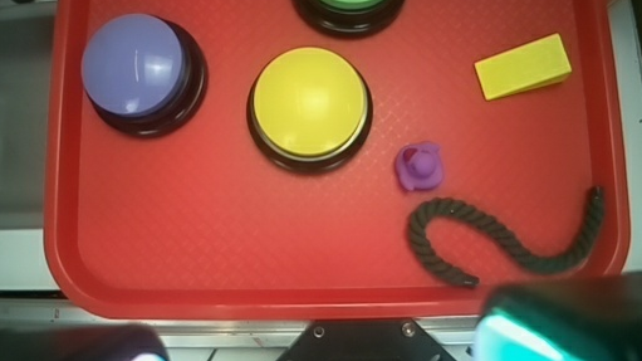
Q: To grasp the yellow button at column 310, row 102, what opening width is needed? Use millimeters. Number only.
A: 79
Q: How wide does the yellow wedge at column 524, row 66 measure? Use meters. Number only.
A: 0.032
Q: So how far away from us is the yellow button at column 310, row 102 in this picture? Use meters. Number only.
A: 0.268
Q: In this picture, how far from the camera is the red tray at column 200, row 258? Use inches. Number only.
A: 11.4
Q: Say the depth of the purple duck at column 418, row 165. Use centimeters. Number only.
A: 27.6
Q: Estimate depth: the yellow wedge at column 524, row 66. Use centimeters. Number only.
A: 29.4
